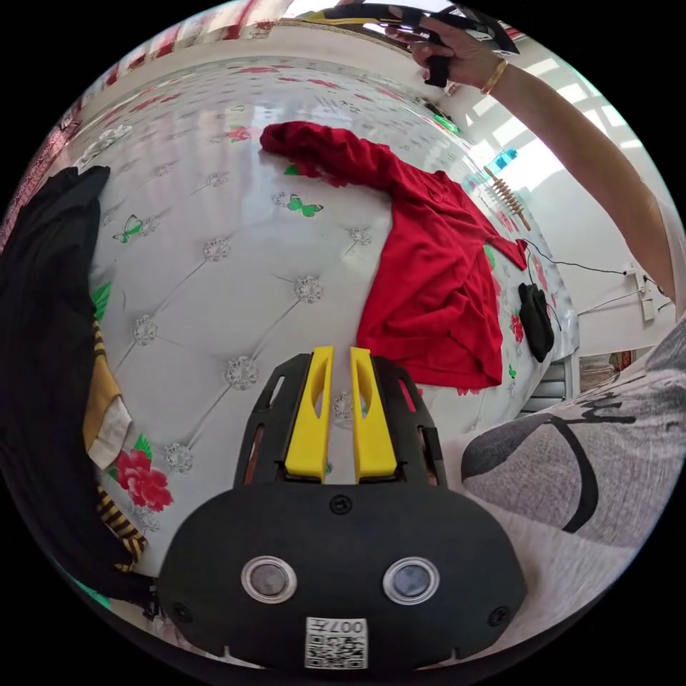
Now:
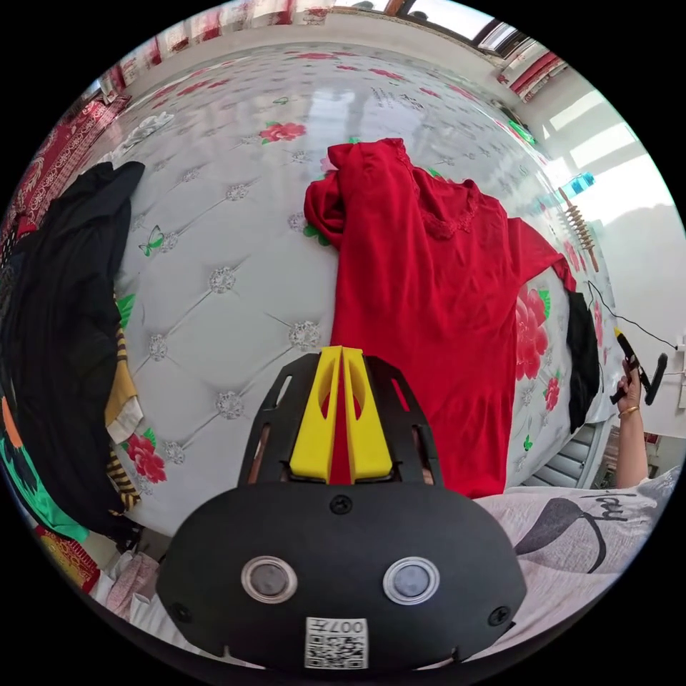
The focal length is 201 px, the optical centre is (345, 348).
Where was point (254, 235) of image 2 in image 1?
[242, 211]
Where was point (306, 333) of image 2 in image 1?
[310, 286]
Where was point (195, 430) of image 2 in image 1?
[202, 418]
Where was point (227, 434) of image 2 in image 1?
[243, 410]
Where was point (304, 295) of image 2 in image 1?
[300, 255]
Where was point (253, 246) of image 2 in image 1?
[243, 219]
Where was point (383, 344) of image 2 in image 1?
[377, 289]
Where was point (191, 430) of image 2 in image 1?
[196, 420]
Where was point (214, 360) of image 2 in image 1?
[217, 327]
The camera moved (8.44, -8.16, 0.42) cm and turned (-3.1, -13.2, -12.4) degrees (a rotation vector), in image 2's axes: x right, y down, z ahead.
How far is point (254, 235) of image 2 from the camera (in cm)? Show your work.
Match in image 1: (242, 211)
Lens distortion: too large to triangulate
Estimated depth ~ 25.2 cm
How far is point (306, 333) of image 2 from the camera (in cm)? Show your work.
Match in image 1: (310, 286)
Lens distortion: small
Without the rotation = (310, 286) rotated by (3.1, 13.2, 12.4) degrees = (372, 273)
Parallax in x = 372 - 306 = 66 px
Pixels from centre = 372 - 345 = 27 px
Depth = (focal length * move right - pixels from centre * move ahead) / parallax = (201 * 8.44 - 27 * 0.42) / 66 = (1696.44 - 11.34) / 66 = 1685.1 / 66 = 25.5 cm
